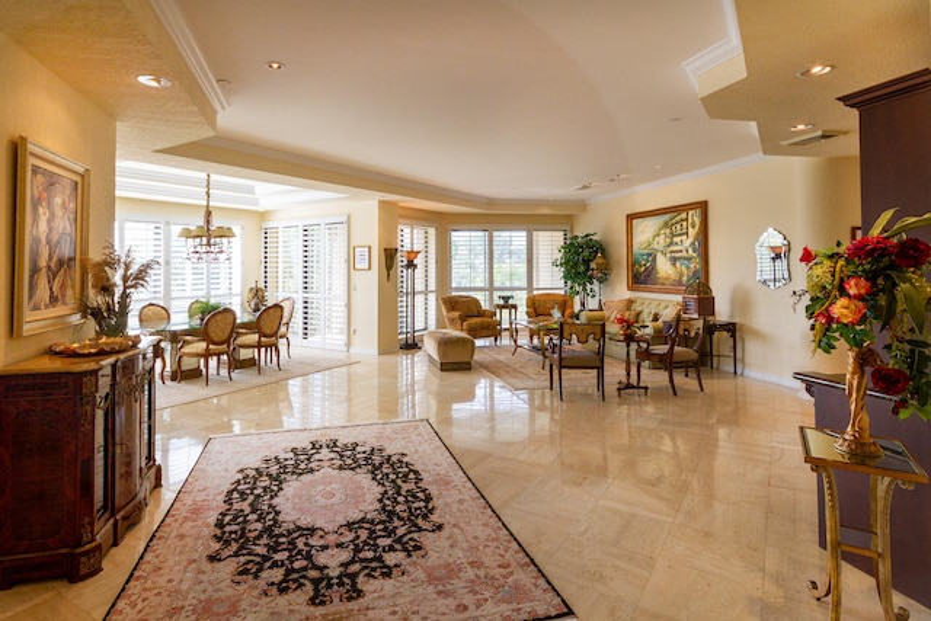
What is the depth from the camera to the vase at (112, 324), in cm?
309.6
